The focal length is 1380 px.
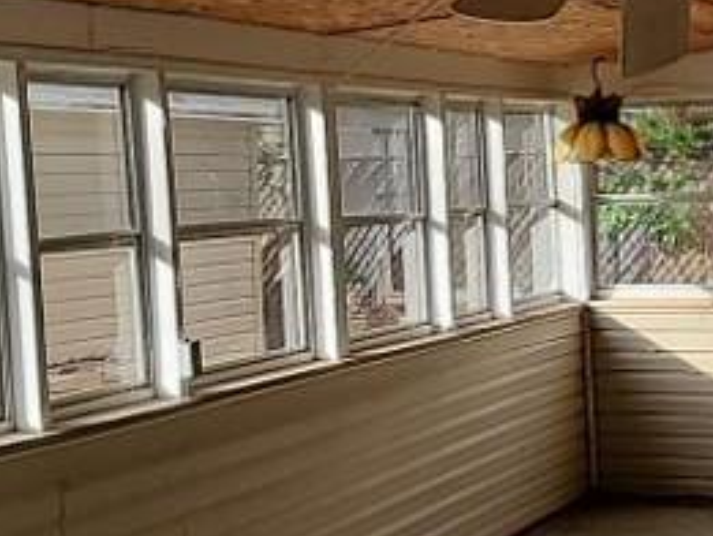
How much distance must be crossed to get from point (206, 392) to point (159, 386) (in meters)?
0.15

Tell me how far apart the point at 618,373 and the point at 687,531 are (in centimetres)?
103

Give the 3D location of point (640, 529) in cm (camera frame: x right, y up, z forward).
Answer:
(130, -120, 620)

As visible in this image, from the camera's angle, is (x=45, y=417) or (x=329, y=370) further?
(x=329, y=370)

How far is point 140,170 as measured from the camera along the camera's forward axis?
4335mm

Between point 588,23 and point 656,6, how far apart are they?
9.77 ft

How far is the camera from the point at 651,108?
22.7 feet

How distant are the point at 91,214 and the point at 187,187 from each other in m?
0.45

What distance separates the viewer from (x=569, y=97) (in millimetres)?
6860

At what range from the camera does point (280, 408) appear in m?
4.66

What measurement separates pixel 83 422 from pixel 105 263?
532mm

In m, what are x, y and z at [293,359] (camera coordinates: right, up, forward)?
(-0.22, -0.33, 4.98)

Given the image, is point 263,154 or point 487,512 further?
point 487,512

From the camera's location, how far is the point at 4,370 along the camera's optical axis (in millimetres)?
3878

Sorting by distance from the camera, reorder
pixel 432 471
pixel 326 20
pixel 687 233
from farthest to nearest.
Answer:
pixel 687 233 > pixel 432 471 > pixel 326 20

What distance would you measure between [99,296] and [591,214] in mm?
3451

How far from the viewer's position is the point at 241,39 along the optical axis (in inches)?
182

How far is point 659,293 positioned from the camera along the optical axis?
692cm

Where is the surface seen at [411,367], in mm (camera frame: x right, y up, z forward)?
(218, -394, 5442)

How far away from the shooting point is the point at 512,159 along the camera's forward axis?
6709 mm

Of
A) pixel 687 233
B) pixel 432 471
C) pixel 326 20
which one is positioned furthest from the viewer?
pixel 687 233

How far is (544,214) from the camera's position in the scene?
7.03 m

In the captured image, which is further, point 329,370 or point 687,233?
point 687,233
